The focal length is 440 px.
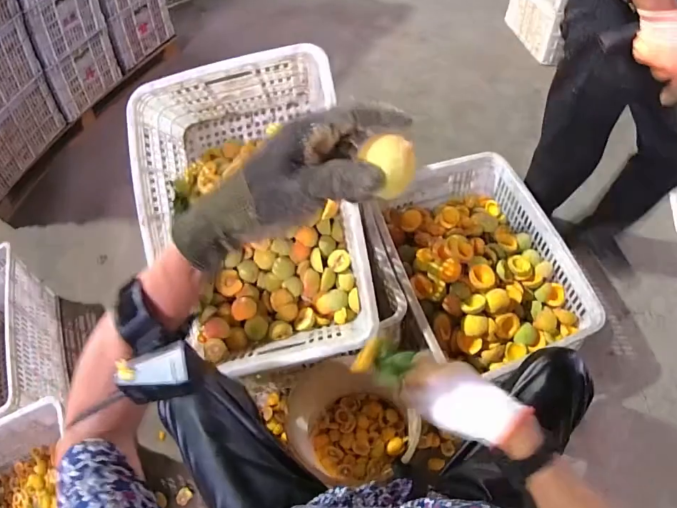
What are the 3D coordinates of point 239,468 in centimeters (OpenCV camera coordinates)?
(-15.3, 29.6, 55.9)

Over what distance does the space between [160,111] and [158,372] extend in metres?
0.686

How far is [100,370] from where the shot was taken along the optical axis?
0.994ft

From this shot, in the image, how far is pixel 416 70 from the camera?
1.761 meters

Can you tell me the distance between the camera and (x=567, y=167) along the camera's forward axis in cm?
93.2

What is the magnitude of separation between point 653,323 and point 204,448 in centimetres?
123.8

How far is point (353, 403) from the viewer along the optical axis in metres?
0.992

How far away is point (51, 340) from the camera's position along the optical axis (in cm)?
116.9

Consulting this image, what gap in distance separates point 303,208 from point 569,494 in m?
0.361

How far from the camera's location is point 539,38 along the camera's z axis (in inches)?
74.00

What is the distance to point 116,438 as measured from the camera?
1.018 feet

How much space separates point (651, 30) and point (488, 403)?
534 mm

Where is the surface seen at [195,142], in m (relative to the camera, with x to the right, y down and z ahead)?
(-0.351, -0.263, 0.994)

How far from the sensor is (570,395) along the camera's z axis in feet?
1.750

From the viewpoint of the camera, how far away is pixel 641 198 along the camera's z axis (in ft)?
3.269

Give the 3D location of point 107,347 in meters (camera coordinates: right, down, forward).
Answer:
(-0.188, 0.070, 0.310)

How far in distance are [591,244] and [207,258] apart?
1236 mm
